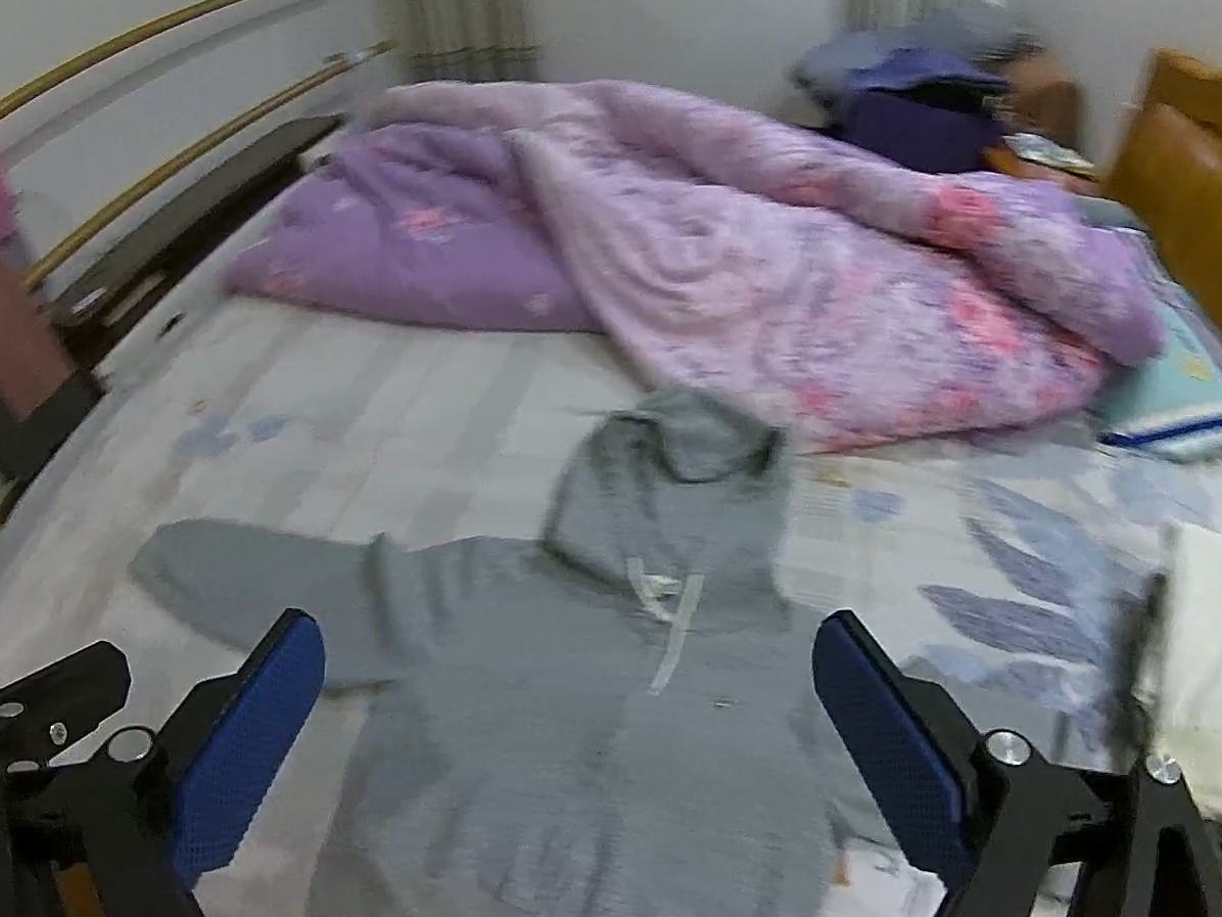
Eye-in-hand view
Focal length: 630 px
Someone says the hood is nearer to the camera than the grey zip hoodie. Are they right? no
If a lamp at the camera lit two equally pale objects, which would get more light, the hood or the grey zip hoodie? the grey zip hoodie
